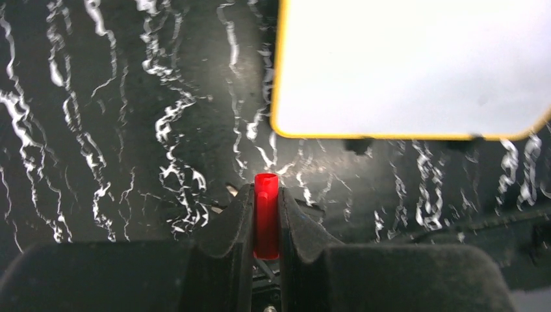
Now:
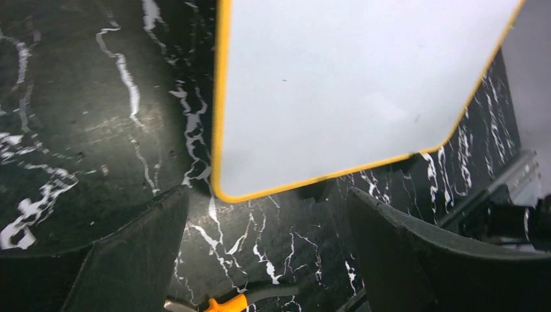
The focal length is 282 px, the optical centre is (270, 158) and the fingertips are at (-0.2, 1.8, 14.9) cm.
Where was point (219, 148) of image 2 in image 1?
[277, 93]
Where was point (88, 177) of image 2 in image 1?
[200, 100]
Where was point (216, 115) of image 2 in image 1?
[275, 71]
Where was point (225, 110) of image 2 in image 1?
[282, 69]
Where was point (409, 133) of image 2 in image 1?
[472, 114]
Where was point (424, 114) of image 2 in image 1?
[493, 98]
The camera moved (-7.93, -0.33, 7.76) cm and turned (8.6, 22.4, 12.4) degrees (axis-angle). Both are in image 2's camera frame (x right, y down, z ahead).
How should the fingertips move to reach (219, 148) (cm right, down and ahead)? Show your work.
Same point in image 1: (277, 93)
Lens distortion: small
Corrected for the turn = (277, 93) rotated by (-8.6, -22.4, -12.4) degrees = (153, 146)
Disparity in x = 153 - 219 = -66 px
Pixels from centre = 153 - 270 = -117 px
Depth = (focal length · move right - pixels from centre · move ahead) / disparity = (282 · (-7.93) - (-117) · 7.76) / (-66) = (-2236.26 - (-907.92)) / (-66) = -1328.34 / (-66) = 20.1 cm
Right of the camera = (x - centre x) · depth / focal length = (219 - 270) · 20.1 / 282 = -3.6 cm
Down from the camera = (y - centre y) · depth / focal length = (148 - 158) · 20.1 / 282 = -0.7 cm
From the fingertips = (right, down, depth) - fingertips = (-3.6, -0.7, 20.1) - (-0.2, 1.8, 14.9) = (-3.4, -2.5, 5.2) cm
Is that point where the fingertips would close? no
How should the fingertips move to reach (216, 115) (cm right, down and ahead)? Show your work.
Same point in image 1: (275, 71)
Lens distortion: small
Corrected for the turn = (275, 71) rotated by (-8.6, -22.4, -12.4) degrees = (146, 124)
Disparity in x = 146 - 216 = -70 px
Pixels from centre = 146 - 270 = -124 px
Depth = (focal length · move right - pixels from centre · move ahead) / disparity = (282 · (-7.93) - (-124) · 7.76) / (-70) = (-2236.26 - (-962.24)) / (-70) = -1274.02 / (-70) = 18.2 cm
Right of the camera = (x - centre x) · depth / focal length = (216 - 270) · 18.2 / 282 = -3.5 cm
Down from the camera = (y - centre y) · depth / focal length = (115 - 158) · 18.2 / 282 = -2.8 cm
From the fingertips = (right, down, depth) - fingertips = (-3.5, -2.8, 18.2) - (-0.2, 1.8, 14.9) = (-3.3, -4.6, 3.3) cm
Is that point where the fingertips would close? no
